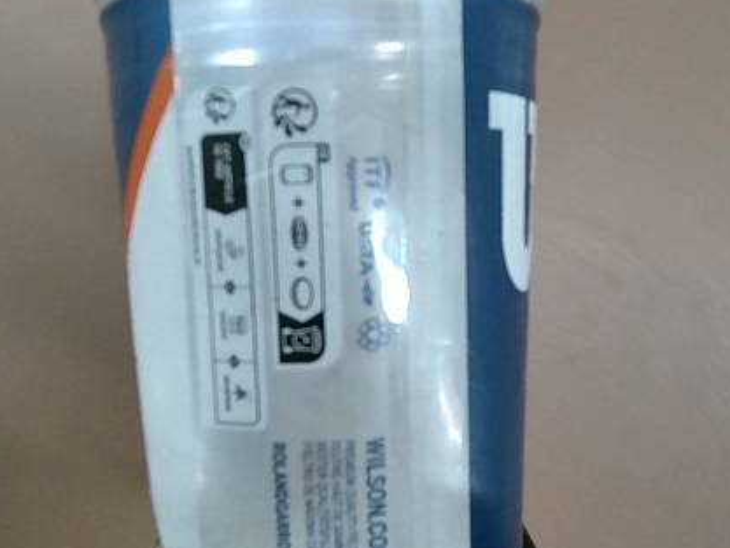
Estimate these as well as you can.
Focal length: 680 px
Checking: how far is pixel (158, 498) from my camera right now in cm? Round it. 10
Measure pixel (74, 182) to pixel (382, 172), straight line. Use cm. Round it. 32
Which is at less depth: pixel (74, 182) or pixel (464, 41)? pixel (464, 41)
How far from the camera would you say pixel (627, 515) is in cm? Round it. 36
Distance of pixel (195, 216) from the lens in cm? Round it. 9
